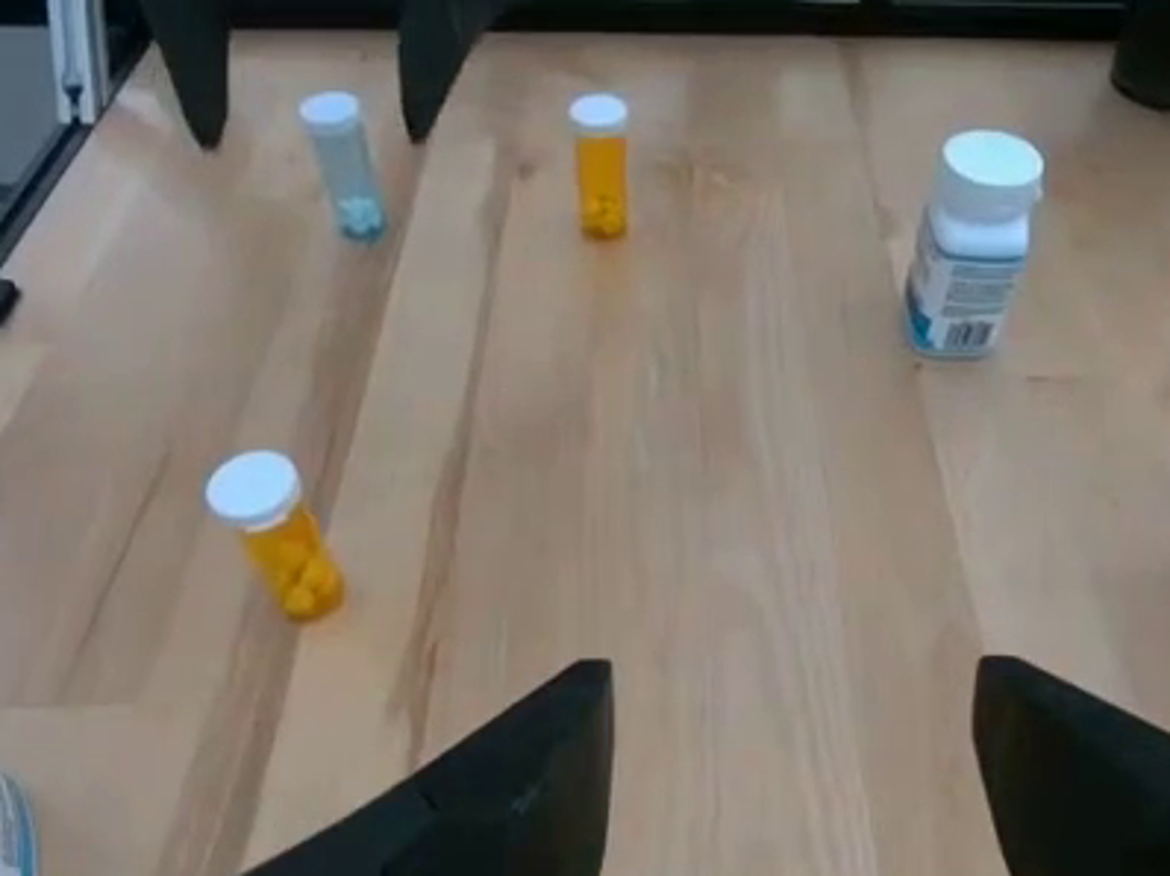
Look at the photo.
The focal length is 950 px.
- Excluding the object nearer the right edge of the view, which one remains, the white cap at pixel (257, 492) or the white bottle at pixel (974, 227)?
- The white cap
- Would pushing the white cap at pixel (257, 492) to the left, as seen from the camera, move it toward the white bottle at pixel (974, 227)?
- No
- Would the white cap at pixel (257, 492) have a bigger row number than the white bottle at pixel (974, 227) in an image array where row 0 is the top?
- Yes
- To photograph it on a seamless paper sweep, which of the white bottle at pixel (974, 227) or the white cap at pixel (257, 492) would need the longer sheet?
- The white bottle
- Would the white bottle at pixel (974, 227) take up more room on the table than the white cap at pixel (257, 492)?
- Yes
